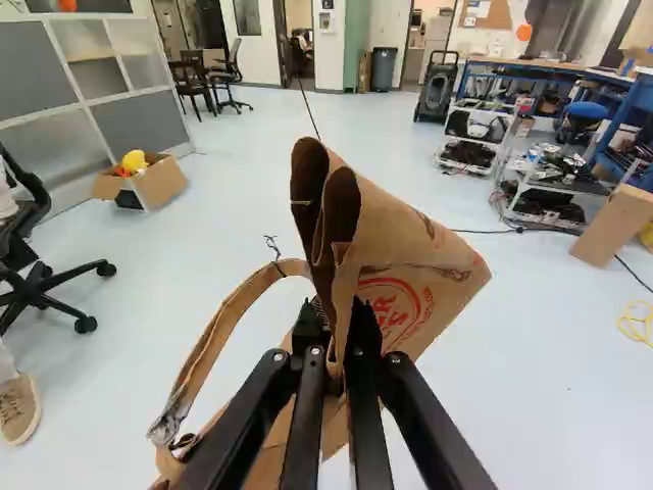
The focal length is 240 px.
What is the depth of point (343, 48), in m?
5.489
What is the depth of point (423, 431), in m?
0.094
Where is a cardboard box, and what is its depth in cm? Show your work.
Position in the image: (146, 191)
Edge pixels: (107, 199), (178, 168)
Span in the image = sqrt((178 - 107)**2 + (199 - 168)**2) = 77 px
Actual span ~ 54.6 cm
Depth = focal length * actual span / span in the image = 240 * 54.6 / 77 = 170.2 cm
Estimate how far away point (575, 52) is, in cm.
479.7
